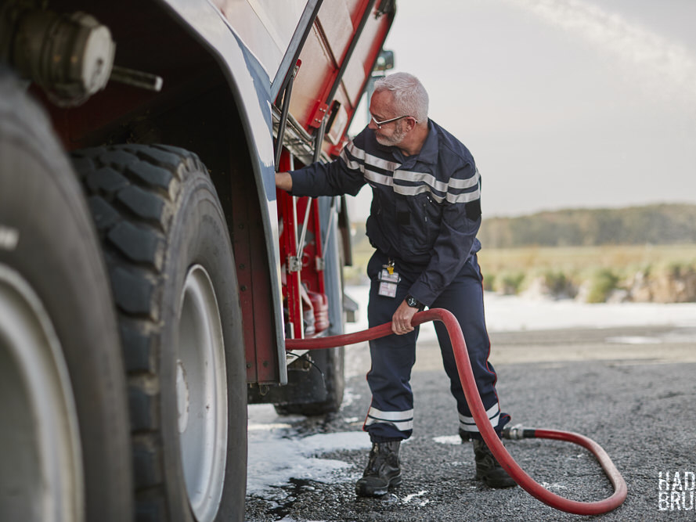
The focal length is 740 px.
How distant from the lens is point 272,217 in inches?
92.4

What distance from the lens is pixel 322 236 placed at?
14.3 feet

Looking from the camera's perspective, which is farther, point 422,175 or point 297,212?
point 297,212

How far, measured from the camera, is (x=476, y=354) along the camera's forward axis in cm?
335

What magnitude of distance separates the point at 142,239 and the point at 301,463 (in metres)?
2.39

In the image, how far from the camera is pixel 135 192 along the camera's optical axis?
1.56 m

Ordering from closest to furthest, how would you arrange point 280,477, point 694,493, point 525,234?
point 694,493 → point 280,477 → point 525,234

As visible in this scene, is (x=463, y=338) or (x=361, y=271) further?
(x=361, y=271)

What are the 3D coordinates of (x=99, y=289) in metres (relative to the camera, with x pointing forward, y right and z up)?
(1.20, -0.40, -0.05)

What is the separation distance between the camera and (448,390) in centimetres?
568

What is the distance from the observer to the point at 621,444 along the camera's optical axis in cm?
368

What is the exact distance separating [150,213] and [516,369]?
18.0ft

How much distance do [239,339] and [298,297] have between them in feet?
3.51

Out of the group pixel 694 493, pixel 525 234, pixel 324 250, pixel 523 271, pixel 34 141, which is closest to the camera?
pixel 34 141

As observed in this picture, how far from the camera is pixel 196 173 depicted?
5.97 feet

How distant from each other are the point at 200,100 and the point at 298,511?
5.16ft

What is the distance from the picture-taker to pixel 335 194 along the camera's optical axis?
333 cm

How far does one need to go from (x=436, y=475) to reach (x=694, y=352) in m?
4.74

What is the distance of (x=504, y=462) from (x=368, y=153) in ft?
4.68

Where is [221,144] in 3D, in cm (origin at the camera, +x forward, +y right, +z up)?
(244, -42, 38)

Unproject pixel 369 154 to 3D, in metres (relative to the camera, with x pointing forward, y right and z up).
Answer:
(3.26, 0.09, 0.47)

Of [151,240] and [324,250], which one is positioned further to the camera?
[324,250]

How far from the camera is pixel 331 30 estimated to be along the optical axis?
140 inches
